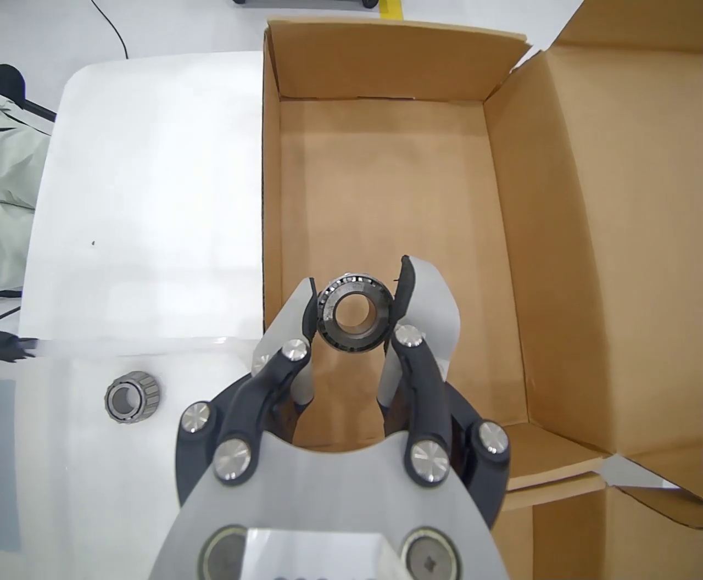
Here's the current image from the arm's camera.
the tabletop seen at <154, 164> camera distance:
23.1 cm.
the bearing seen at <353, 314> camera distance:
21.0 cm.
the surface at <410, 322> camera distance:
9.2 cm.
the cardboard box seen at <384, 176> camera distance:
23.1 cm.
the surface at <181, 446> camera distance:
6.4 cm.
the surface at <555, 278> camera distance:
18.5 cm.
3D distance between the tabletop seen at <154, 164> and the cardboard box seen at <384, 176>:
20.8 cm.
